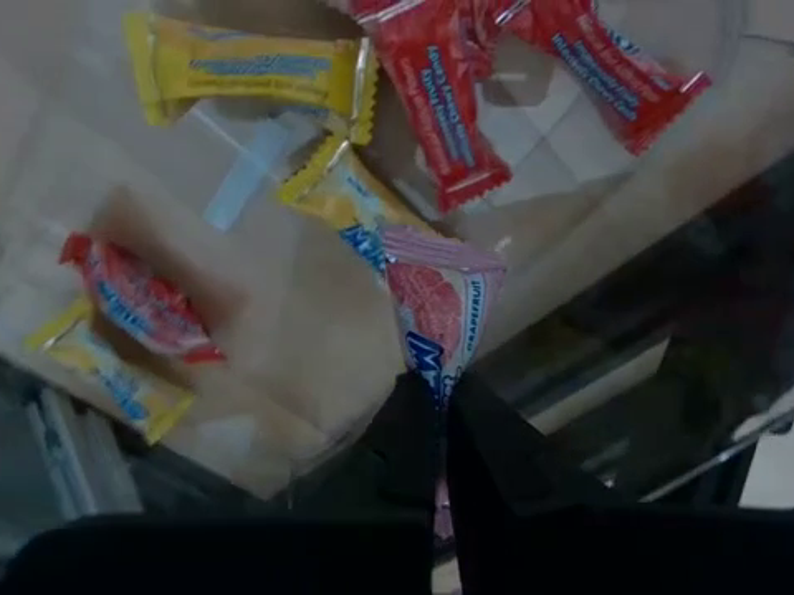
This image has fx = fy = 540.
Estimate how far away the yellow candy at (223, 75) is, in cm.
12.6
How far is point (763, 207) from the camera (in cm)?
15.9
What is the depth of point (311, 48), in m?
0.128
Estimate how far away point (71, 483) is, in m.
0.197
